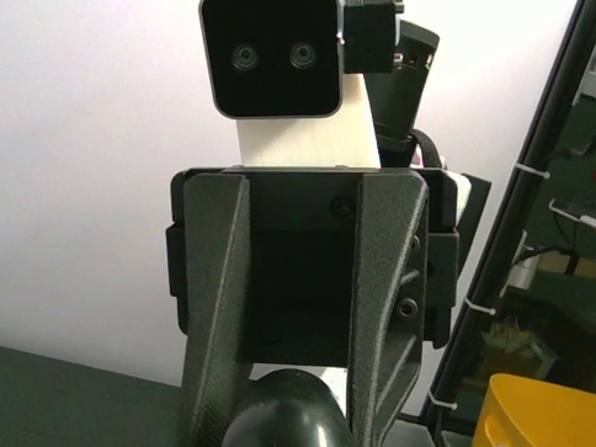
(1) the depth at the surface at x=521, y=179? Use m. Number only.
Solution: 0.728
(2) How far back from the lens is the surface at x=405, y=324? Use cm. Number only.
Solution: 18.1
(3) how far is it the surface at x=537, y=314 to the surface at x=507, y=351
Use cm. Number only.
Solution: 25.0
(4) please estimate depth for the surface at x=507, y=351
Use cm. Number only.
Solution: 287.7
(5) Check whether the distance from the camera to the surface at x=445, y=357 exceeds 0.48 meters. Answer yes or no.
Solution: yes
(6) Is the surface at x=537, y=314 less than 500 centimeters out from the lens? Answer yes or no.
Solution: yes
